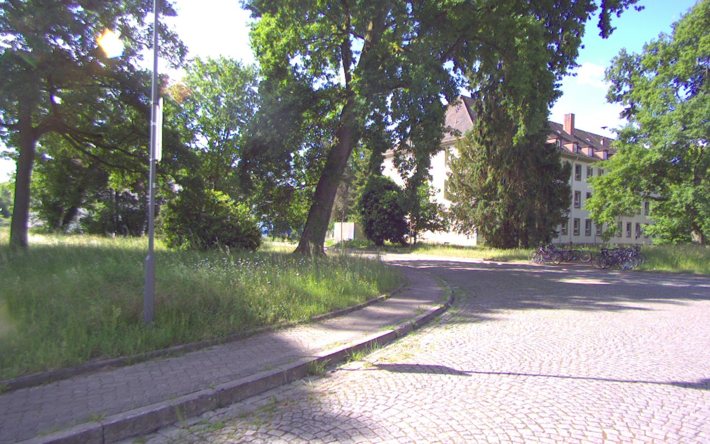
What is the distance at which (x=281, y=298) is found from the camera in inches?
285

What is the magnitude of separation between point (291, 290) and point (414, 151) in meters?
6.95

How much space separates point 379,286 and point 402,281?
2.07 m

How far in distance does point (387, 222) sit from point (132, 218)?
76.2ft

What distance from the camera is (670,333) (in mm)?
6794

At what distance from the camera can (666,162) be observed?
37951 millimetres

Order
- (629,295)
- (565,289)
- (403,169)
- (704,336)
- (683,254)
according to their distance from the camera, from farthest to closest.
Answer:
(683,254), (403,169), (565,289), (629,295), (704,336)

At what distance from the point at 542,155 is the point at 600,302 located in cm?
2439

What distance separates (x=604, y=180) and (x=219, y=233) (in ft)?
123

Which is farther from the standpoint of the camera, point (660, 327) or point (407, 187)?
point (407, 187)

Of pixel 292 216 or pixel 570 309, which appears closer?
pixel 570 309

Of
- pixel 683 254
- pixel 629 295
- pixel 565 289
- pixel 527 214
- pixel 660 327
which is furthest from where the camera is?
pixel 527 214

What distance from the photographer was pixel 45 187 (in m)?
36.3

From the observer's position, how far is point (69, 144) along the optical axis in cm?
2337

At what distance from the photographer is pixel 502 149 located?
103 feet

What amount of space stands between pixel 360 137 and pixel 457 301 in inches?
271

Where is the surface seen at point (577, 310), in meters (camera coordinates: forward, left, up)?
(8.79, -4.59, -1.75)

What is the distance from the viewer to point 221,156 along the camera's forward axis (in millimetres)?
40574

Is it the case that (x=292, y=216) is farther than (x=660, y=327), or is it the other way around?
(x=292, y=216)

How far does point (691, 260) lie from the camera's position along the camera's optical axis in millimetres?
20969

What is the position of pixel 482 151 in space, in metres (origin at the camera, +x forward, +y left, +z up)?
(33.01, -9.82, 5.26)

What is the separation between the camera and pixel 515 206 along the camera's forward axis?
101ft

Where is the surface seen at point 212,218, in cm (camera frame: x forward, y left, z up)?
(2368, 813, 21)
